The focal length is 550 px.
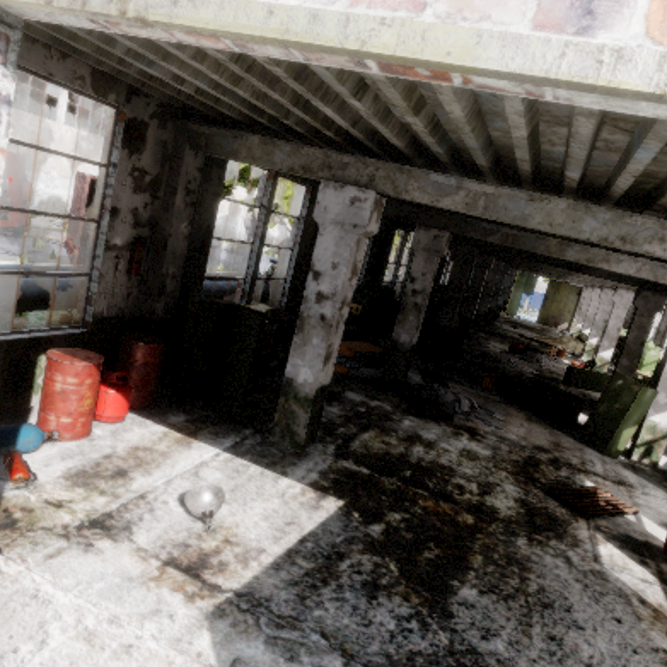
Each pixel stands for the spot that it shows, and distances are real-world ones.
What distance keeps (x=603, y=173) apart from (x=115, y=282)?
6.80 metres

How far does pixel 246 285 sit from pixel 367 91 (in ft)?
24.0

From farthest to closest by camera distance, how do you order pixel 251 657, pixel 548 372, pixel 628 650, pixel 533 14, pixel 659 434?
pixel 548 372, pixel 659 434, pixel 628 650, pixel 251 657, pixel 533 14

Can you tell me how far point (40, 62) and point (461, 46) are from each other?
20.5ft

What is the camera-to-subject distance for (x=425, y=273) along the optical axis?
13.3 metres

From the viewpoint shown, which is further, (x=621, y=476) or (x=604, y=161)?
(x=621, y=476)

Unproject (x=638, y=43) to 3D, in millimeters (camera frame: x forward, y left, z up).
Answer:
(1531, -872, 825)

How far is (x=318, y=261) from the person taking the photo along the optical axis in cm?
783

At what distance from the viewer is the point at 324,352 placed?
791cm

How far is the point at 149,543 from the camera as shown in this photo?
527 cm

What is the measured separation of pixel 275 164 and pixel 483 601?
20.6 feet

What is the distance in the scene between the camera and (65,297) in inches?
401

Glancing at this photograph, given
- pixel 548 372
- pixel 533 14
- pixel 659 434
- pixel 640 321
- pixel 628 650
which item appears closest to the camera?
pixel 533 14

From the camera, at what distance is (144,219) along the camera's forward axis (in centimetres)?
848

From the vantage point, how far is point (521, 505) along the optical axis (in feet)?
26.8

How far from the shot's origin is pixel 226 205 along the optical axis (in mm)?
48042

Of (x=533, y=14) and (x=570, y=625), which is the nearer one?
(x=533, y=14)

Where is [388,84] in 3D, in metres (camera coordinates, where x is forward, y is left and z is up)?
(4.37, -0.45, 1.99)

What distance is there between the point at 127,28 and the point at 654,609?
295 inches

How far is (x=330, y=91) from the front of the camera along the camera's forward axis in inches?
221

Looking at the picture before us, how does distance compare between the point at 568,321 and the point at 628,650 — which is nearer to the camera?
the point at 628,650

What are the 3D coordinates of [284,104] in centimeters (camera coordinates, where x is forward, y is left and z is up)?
(623, 55, 259)

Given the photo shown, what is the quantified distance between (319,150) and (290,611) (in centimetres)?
574
